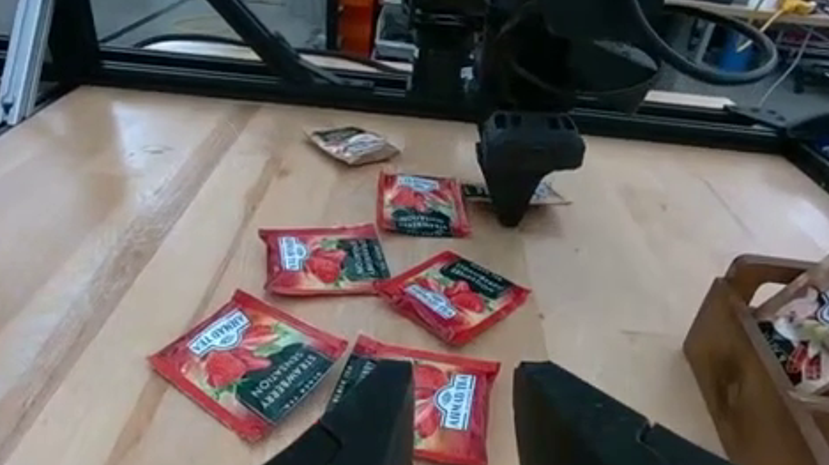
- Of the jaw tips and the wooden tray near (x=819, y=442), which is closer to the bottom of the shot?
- the wooden tray near (x=819, y=442)
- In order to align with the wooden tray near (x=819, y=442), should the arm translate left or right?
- right
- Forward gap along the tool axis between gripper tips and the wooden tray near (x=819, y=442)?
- 7.9 centimetres
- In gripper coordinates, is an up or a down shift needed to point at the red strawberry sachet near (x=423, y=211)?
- down
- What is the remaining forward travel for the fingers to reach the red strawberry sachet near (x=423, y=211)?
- 30.4 centimetres
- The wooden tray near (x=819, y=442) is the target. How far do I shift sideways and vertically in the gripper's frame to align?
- right by 14.2 centimetres, down by 7.7 centimetres
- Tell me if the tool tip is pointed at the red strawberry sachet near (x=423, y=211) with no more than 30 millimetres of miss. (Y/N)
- N
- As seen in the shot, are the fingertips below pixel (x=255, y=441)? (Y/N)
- N
